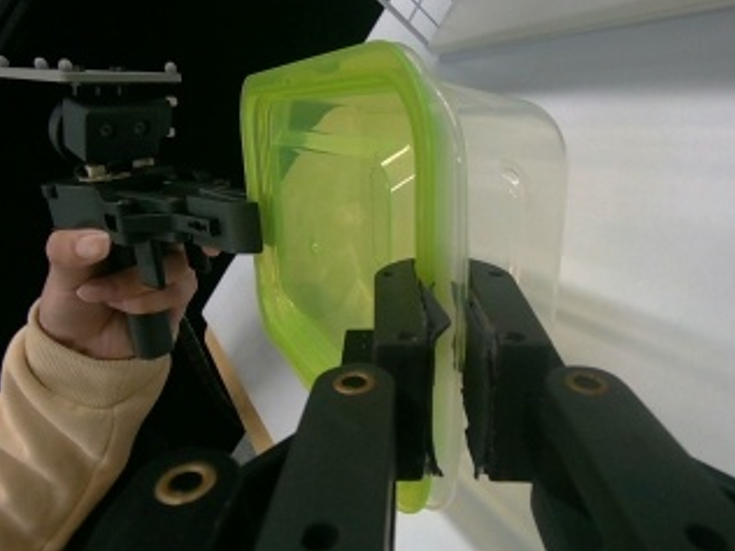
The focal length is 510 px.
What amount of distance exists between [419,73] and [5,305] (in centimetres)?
123.2

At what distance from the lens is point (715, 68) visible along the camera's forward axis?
0.637 ft

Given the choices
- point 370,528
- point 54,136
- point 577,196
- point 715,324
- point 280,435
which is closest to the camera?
point 370,528

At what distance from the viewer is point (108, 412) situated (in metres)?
0.368

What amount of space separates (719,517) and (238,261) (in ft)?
1.768

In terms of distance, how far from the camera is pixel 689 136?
191 millimetres

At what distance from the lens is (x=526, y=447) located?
0.076 metres

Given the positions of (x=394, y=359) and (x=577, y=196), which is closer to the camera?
(x=394, y=359)

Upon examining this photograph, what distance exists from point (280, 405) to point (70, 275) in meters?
0.153

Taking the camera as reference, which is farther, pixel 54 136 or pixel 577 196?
pixel 54 136

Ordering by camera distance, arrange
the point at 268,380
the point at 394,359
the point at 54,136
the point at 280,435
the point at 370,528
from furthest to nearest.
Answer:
the point at 268,380
the point at 280,435
the point at 54,136
the point at 394,359
the point at 370,528

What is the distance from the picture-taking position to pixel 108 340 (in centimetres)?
34.4

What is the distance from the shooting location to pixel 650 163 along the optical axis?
201mm

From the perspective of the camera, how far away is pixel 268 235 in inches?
9.96

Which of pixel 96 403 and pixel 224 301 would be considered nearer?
pixel 96 403

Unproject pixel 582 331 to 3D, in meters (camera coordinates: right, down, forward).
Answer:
(0.085, 0.022, 0.194)

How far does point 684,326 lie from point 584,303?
0.040 meters

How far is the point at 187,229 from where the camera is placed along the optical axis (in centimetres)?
26.1

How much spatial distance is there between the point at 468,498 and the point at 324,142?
0.153 metres

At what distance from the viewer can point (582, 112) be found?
243 millimetres

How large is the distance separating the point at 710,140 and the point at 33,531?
48.0 cm

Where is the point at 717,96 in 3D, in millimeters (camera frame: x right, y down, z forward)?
(137, -70, 189)

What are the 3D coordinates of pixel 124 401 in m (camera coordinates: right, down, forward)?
(-0.174, 0.090, 0.373)
